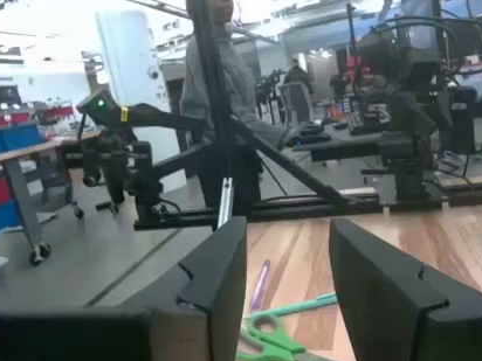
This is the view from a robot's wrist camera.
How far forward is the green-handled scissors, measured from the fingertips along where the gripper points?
around 220 mm
